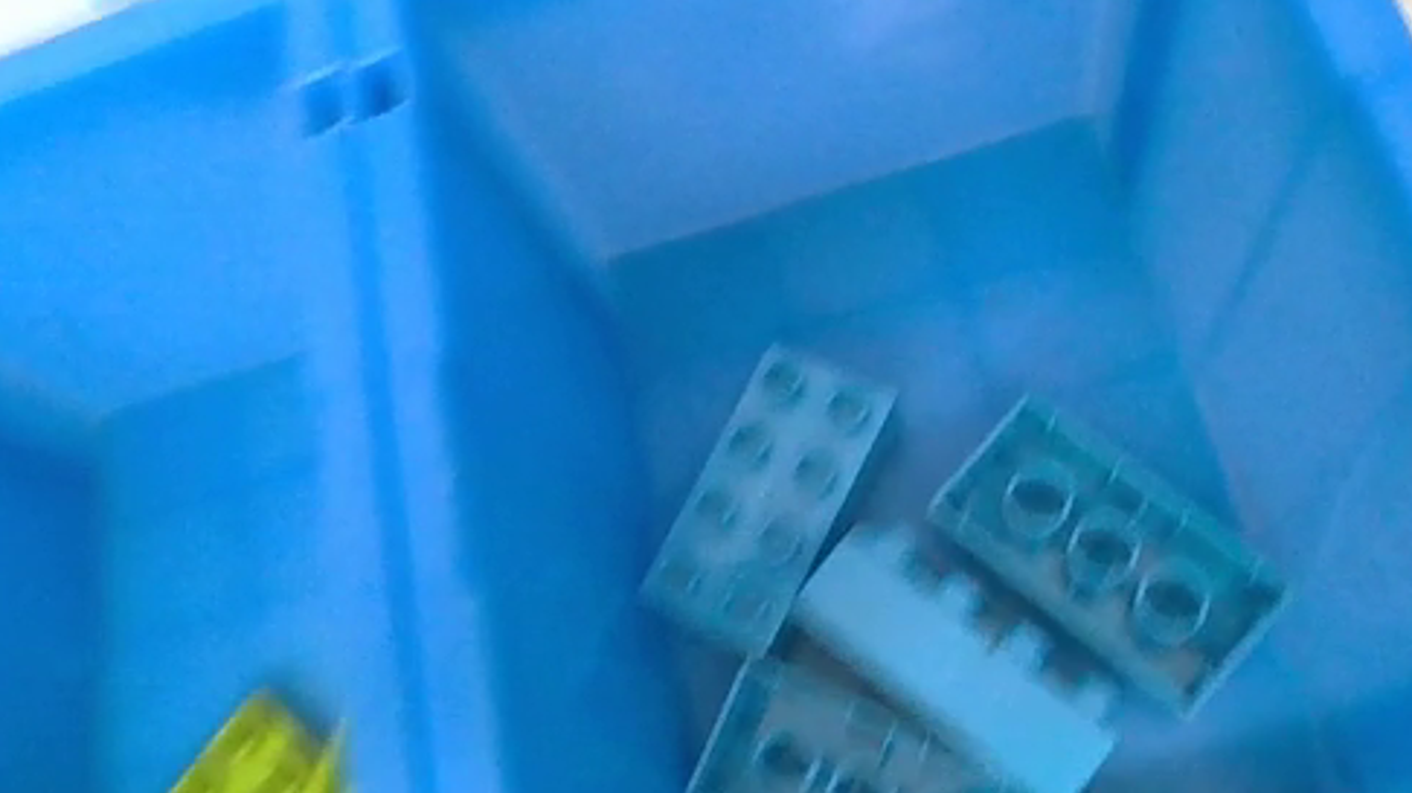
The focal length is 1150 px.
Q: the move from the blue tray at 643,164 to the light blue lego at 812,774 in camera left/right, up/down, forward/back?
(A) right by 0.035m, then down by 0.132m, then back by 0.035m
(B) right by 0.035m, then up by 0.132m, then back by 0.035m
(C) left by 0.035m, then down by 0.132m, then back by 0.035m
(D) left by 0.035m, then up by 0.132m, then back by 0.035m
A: A
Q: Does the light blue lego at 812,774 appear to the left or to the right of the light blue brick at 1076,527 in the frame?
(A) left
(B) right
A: A
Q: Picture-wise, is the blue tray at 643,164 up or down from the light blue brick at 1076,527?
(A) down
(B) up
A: B
